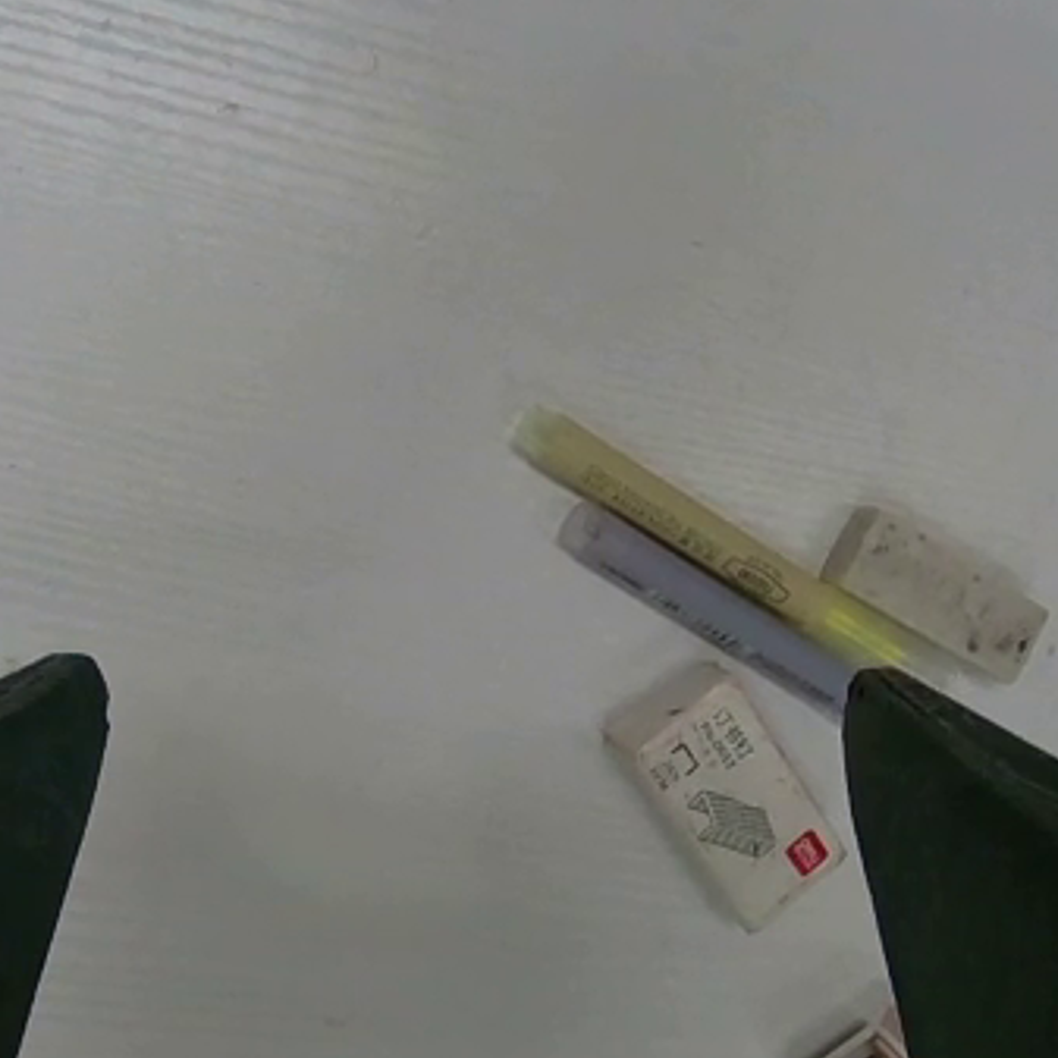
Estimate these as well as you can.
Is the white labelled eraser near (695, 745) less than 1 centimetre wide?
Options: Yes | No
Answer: No
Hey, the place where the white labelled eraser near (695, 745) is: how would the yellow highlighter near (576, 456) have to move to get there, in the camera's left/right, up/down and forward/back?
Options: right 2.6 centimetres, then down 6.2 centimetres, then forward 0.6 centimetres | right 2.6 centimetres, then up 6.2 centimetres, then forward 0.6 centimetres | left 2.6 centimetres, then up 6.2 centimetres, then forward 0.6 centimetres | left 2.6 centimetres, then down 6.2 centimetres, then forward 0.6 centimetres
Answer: right 2.6 centimetres, then down 6.2 centimetres, then forward 0.6 centimetres
